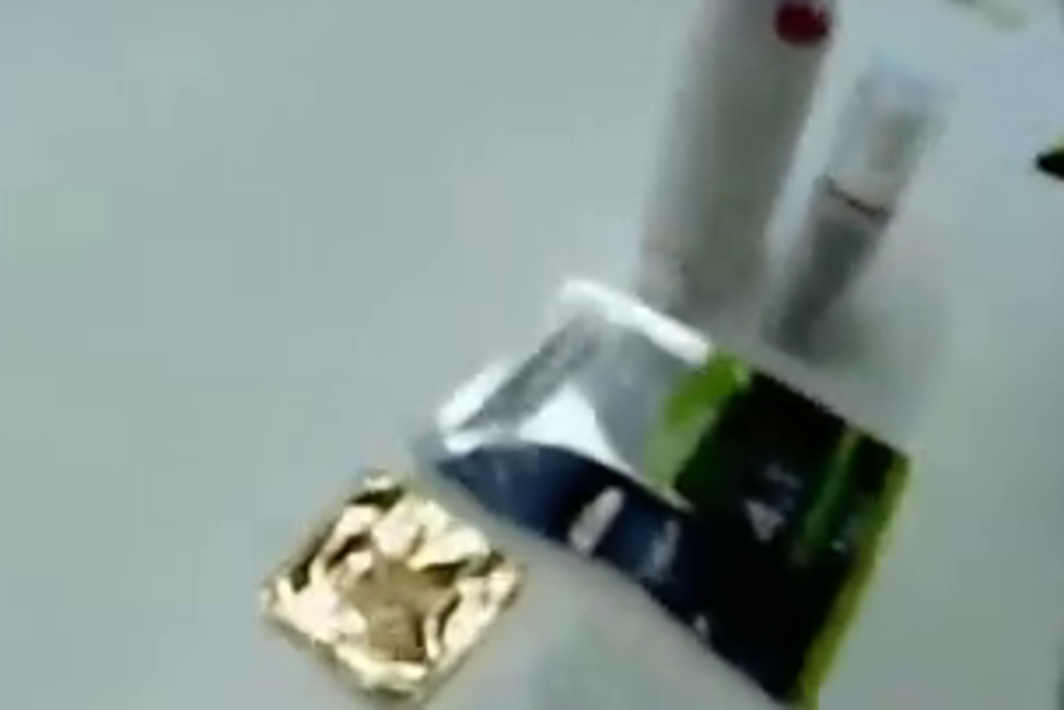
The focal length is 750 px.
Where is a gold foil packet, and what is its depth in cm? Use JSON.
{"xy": [397, 585], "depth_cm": 22.5}
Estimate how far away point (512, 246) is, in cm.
31.9
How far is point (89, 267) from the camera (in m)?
0.313
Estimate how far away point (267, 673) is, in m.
0.208
